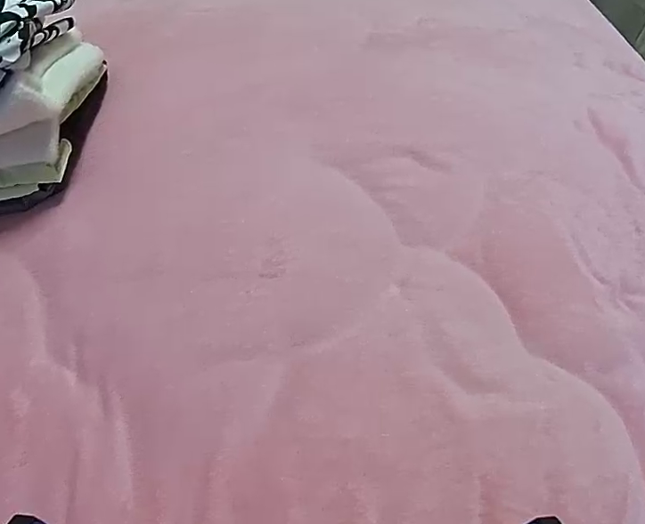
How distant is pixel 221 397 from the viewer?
445mm

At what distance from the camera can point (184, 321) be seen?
0.49m

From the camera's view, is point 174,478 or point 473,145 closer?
point 174,478

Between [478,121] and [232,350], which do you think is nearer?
[232,350]

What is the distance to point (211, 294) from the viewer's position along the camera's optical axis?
51.4 cm

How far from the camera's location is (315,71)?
31.31 inches

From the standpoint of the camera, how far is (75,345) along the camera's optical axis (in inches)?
18.47

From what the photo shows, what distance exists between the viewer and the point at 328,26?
90.8 cm

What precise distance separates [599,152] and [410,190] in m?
0.35

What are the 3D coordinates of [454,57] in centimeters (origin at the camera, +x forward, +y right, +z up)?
(87.6, 22.3, 35.2)

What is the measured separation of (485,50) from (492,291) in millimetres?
561

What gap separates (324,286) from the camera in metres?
0.53

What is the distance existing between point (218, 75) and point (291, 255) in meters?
0.37

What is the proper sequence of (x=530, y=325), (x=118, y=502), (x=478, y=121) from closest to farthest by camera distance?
(x=118, y=502) → (x=530, y=325) → (x=478, y=121)

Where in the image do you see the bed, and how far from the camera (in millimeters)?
[371, 298], 528 millimeters

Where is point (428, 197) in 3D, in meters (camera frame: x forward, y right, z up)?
(0.630, 0.121, 0.077)

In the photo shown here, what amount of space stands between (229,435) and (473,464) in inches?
8.09

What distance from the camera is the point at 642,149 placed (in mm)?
786
